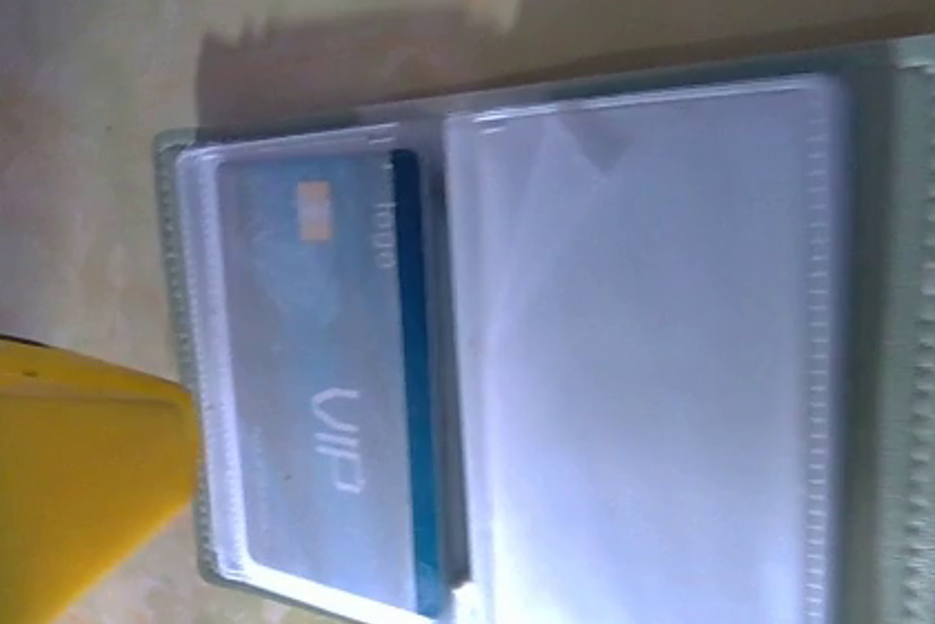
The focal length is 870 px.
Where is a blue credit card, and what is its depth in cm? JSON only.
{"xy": [323, 234], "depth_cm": 16.0}
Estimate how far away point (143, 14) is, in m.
0.20
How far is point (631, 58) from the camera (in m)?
0.13
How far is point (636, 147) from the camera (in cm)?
12.1
